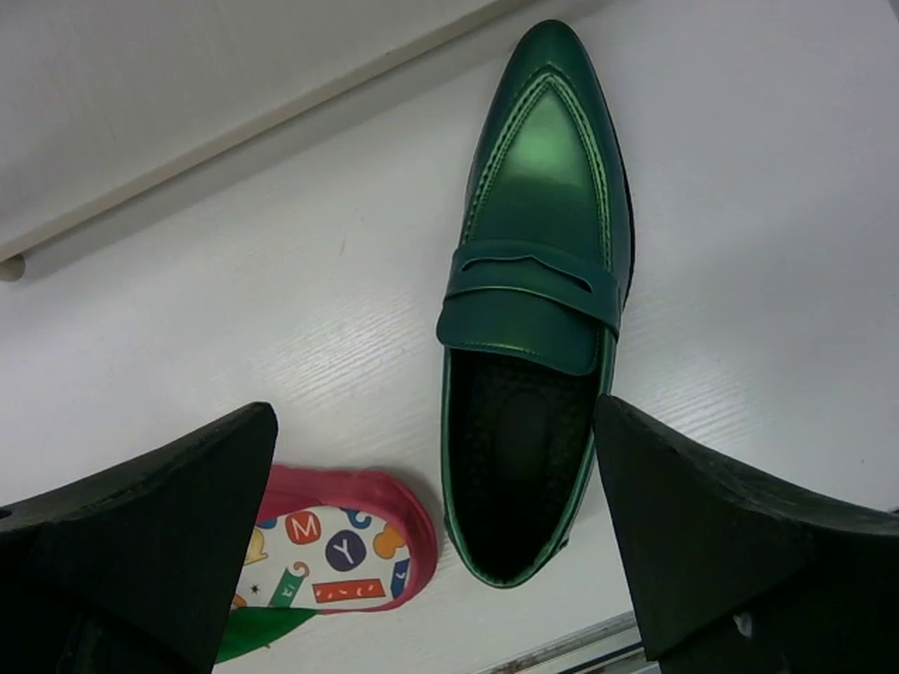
- Would shifting the flip-flop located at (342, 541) to the left, in the camera's view, reduce its clearance from the loafer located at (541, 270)?
= no
- A guess about which side of the loafer the flip-flop is on turned out incorrect. Which side was guessed, left or right?
= right
